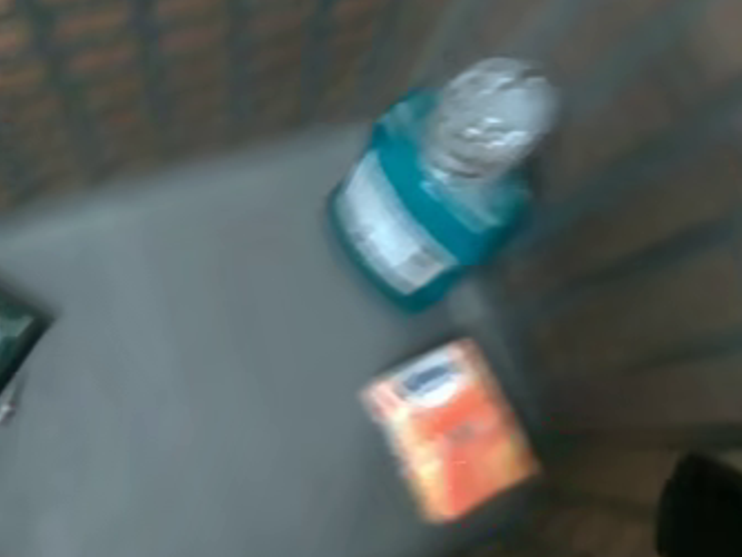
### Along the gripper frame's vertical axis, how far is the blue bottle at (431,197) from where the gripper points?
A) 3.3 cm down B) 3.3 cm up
A)

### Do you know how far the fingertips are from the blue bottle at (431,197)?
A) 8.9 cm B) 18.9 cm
B)

